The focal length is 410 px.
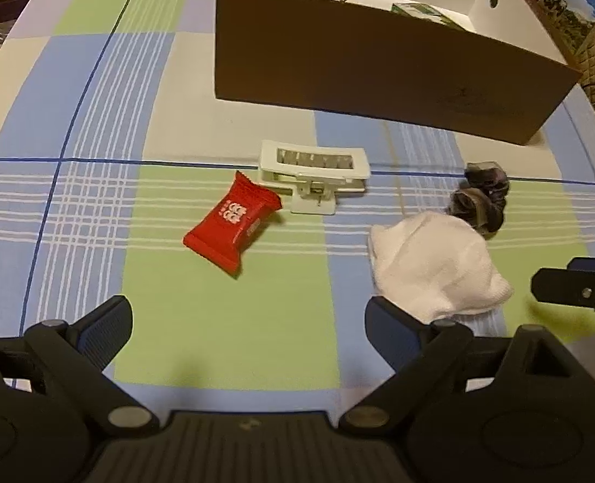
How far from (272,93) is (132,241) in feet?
0.571

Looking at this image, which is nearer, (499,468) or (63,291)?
(499,468)

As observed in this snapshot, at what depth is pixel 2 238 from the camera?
0.827ft

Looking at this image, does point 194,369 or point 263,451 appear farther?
point 194,369

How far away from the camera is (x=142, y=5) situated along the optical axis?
0.386m

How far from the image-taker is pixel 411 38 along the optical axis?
0.276m

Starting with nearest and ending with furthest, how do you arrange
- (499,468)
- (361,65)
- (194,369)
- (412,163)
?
1. (499,468)
2. (194,369)
3. (361,65)
4. (412,163)

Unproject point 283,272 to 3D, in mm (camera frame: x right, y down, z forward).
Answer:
(-9, 22, 288)

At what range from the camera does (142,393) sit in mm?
233

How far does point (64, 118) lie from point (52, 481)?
0.347m

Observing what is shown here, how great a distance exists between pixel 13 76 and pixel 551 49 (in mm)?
562

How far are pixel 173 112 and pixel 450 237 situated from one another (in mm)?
249

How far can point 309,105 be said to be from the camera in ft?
1.154

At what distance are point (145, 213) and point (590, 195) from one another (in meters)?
0.477

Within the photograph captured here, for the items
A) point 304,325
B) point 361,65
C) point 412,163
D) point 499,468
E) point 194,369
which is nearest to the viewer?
point 499,468

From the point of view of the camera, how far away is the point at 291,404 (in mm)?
249

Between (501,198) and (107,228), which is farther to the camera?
(501,198)

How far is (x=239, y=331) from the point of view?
10.40 inches

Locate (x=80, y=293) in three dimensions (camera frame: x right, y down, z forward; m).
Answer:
(-0.149, 0.039, 0.251)

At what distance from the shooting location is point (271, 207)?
0.281m

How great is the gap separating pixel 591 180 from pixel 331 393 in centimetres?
40.6

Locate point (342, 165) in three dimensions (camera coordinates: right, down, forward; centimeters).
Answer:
(3.6, -6.0, 31.8)

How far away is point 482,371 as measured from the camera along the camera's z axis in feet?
0.296
